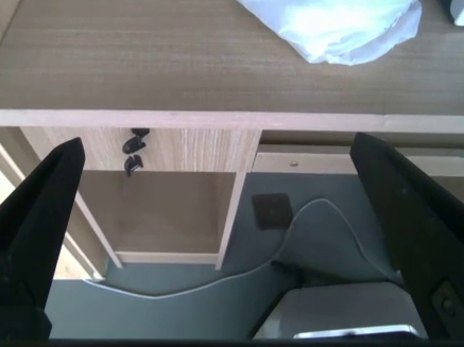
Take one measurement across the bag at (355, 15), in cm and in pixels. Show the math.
Physical size ≈ 18.2 cm
Opposite edges: (255, 15), (420, 15)
Size in the image = 420 − 255 = 165 px
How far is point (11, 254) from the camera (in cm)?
8.0
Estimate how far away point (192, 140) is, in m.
0.411
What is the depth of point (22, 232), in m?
0.086
